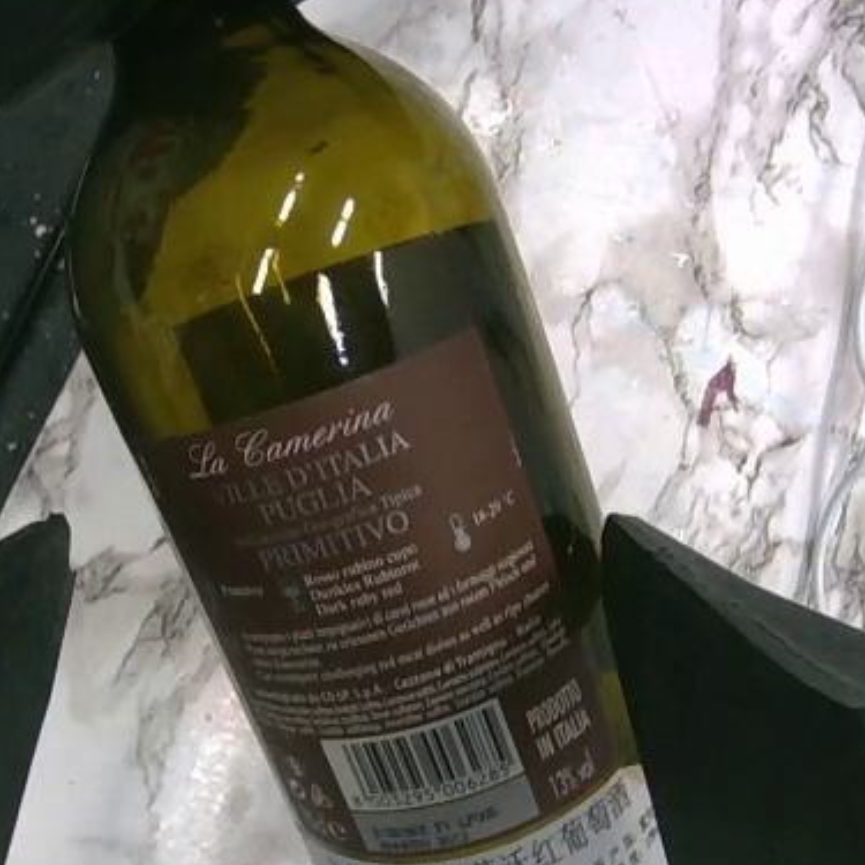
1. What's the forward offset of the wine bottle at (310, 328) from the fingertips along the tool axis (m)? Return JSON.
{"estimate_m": 0.009}
